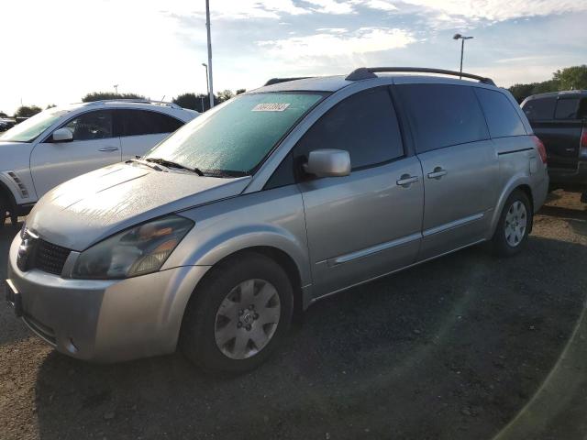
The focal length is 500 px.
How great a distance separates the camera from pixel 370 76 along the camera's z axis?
3.83 metres

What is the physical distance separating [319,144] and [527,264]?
9.12 feet

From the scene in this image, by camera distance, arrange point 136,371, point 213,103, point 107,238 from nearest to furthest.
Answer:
1. point 107,238
2. point 136,371
3. point 213,103

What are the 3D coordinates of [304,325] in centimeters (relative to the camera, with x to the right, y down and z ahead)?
(8, 77, 364)

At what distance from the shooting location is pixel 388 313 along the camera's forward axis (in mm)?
3797

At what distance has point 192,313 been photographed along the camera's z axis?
270 cm

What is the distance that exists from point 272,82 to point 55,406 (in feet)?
10.4

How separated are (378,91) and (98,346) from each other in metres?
2.61

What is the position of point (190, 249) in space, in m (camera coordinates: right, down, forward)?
(-0.54, 0.16, 2.64)

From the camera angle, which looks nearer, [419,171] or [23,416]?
[23,416]

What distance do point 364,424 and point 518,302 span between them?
2.08 metres

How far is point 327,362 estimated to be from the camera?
123 inches

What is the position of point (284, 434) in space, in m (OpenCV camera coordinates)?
(-0.04, 1.06, 2.48)

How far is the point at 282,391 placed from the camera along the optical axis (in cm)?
283

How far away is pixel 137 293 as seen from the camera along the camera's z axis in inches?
99.7

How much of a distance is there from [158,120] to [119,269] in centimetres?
549

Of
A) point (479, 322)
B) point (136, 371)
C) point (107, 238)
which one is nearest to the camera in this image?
point (107, 238)

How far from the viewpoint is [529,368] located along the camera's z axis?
3.01 m

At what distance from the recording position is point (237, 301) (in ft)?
9.36

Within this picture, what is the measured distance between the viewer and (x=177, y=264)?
102 inches

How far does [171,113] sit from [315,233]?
5.24 m

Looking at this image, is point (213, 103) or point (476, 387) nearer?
point (476, 387)

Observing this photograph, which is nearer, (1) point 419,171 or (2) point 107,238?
(2) point 107,238
